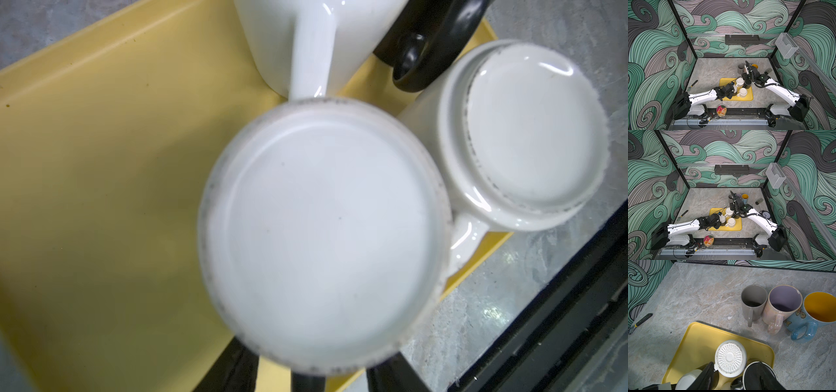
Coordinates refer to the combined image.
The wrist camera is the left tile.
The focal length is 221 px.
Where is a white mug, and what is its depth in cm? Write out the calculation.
Pixel: (323, 237)
Opposite edges: (197, 226), (450, 247)
Span in pixels = sqrt((450 - 197)**2 + (247 - 226)**2) = 254 px
Actual span ~ 6.7 cm
Depth = focal length * actual span / span in pixels = 221 * 6.7 / 254 = 5.8 cm
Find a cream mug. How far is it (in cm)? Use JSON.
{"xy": [523, 136], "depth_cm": 9.2}
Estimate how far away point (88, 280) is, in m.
0.138
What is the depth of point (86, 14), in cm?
15.3
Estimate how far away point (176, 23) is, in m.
0.157
